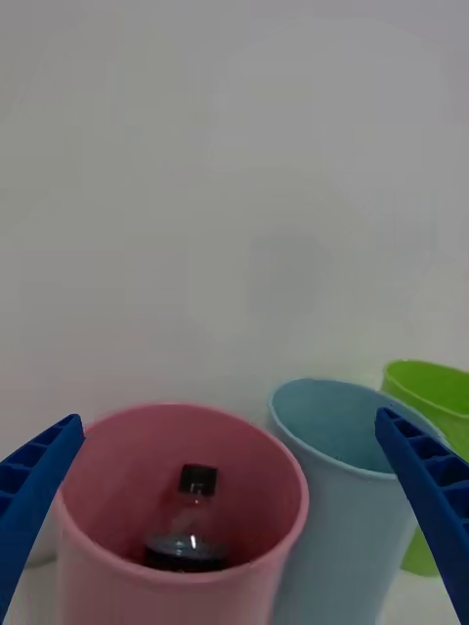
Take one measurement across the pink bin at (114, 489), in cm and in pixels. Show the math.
Real span ≈ 14.4 cm
Opposite edges: (58, 514), (306, 514)
Span in the image = 306 − 58 = 248 px
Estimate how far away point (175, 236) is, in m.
0.357
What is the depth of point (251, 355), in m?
0.452
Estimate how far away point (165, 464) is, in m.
0.342
